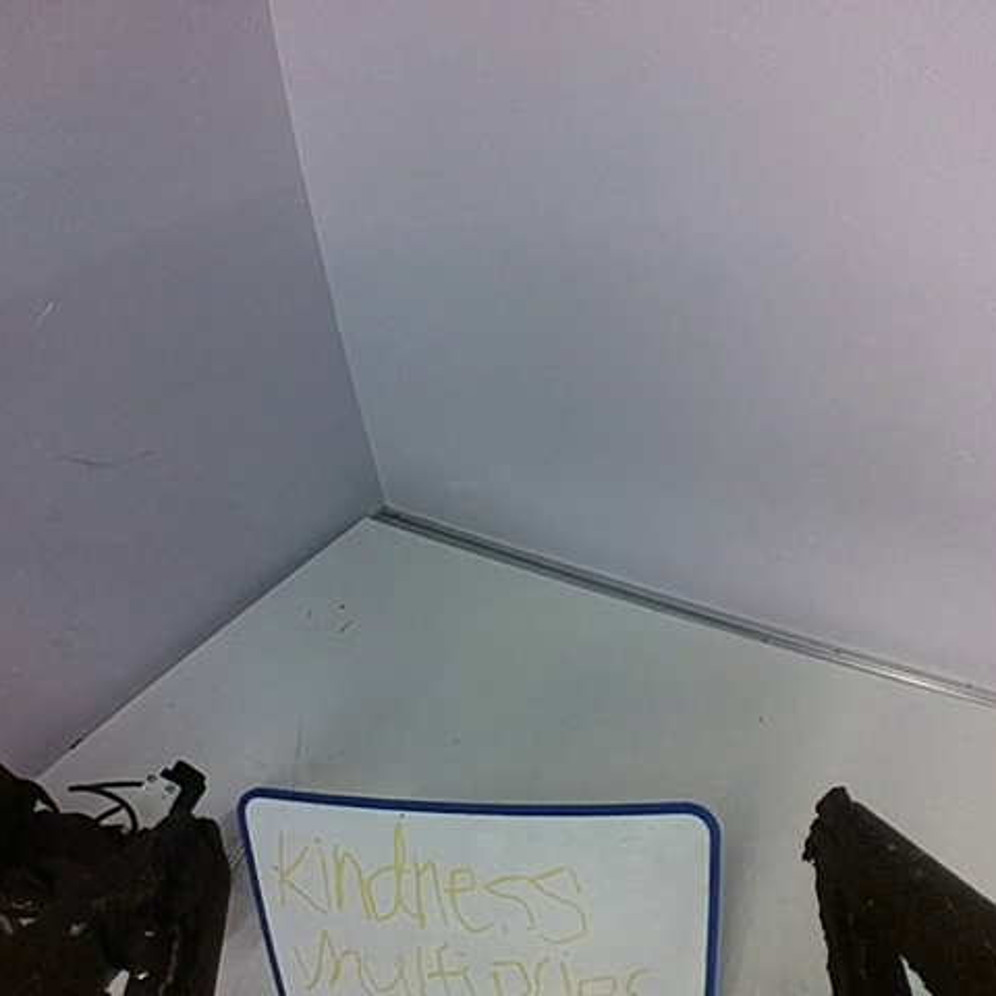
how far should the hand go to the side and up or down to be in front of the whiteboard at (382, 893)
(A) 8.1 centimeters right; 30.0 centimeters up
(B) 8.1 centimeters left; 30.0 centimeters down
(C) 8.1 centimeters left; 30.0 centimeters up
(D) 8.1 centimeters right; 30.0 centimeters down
B
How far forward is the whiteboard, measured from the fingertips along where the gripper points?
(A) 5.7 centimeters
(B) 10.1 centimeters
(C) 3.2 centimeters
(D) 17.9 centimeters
D
